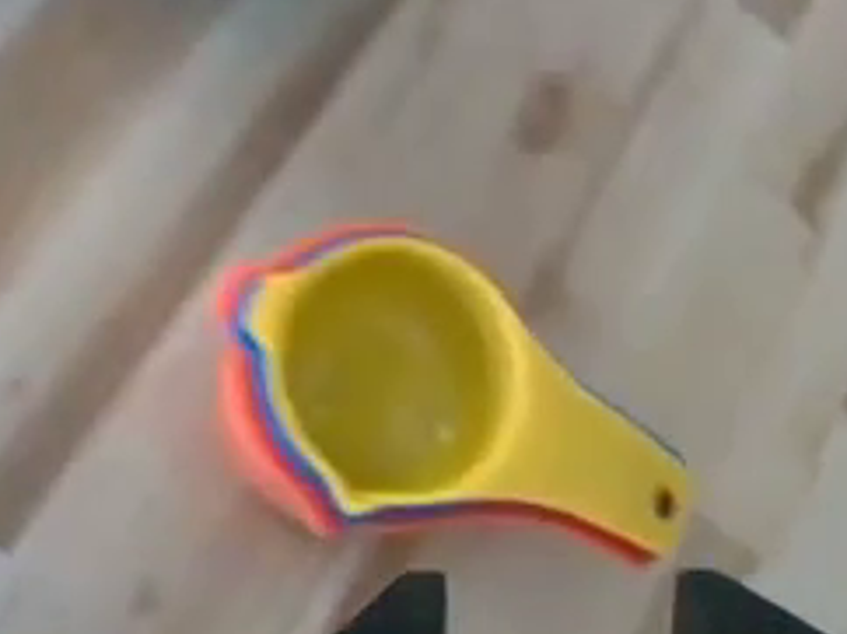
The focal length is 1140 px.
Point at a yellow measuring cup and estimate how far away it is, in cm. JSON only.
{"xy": [411, 422], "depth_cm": 32.4}
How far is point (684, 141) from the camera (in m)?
0.43
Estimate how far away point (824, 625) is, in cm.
41.4
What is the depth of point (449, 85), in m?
0.39
